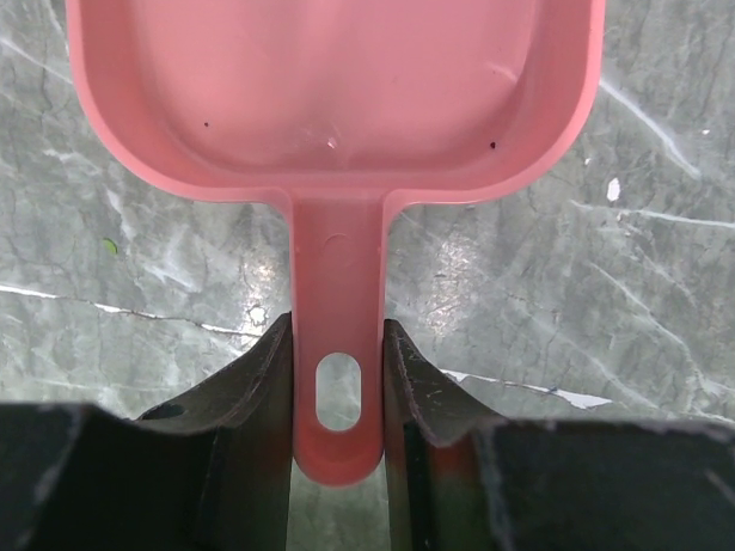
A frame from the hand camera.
Estimate how far from the lens pixel (576, 20) is. Round it. -> 12 centimeters
Which of these two is further from the camera: pixel (28, 151), pixel (154, 142)? -> pixel (28, 151)
Can you tell how far pixel (494, 17) is from the camera? Round it. -> 14 centimeters
Give me the range from the camera to pixel (48, 55). Round it. -> 15 centimeters
